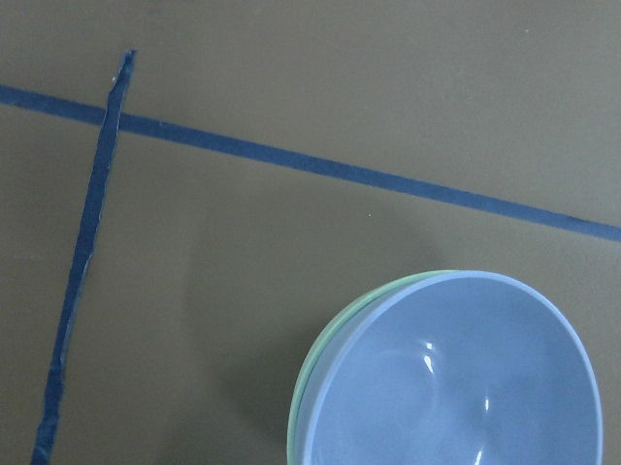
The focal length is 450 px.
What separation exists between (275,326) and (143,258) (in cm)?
8.4

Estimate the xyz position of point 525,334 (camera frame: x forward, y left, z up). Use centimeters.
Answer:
(24.9, -11.9, -5.6)

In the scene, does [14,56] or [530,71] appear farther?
[530,71]

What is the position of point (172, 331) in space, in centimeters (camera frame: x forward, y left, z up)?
(25.2, 7.7, -5.5)

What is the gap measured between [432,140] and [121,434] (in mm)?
249

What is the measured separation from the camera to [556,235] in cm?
30.0

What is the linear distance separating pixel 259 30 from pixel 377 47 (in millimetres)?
72

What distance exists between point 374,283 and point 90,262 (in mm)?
162

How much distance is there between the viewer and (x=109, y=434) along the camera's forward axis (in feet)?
0.803

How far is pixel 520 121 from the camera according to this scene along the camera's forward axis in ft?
0.970

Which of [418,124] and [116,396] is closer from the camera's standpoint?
[116,396]

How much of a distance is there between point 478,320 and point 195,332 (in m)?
0.158

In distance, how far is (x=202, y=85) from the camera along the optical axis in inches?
10.09

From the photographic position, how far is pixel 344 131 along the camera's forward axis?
0.272 meters

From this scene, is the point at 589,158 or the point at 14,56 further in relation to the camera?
the point at 589,158

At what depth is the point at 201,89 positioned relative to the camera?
256mm

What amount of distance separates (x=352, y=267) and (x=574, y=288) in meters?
0.155

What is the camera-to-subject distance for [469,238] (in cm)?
28.7

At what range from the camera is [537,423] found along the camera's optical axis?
25.2cm

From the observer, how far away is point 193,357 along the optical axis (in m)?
0.254

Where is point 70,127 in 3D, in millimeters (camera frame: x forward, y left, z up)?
(244, 130, 58)
